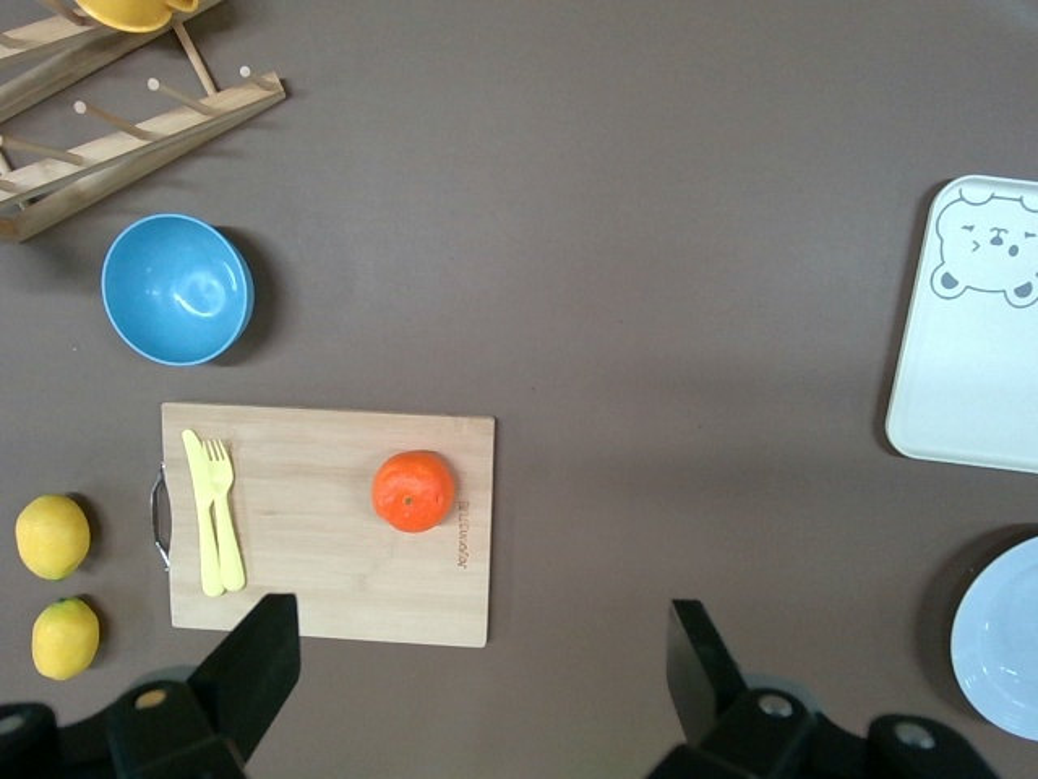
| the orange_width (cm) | 7.7 |
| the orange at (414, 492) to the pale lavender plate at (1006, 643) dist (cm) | 61.1 |
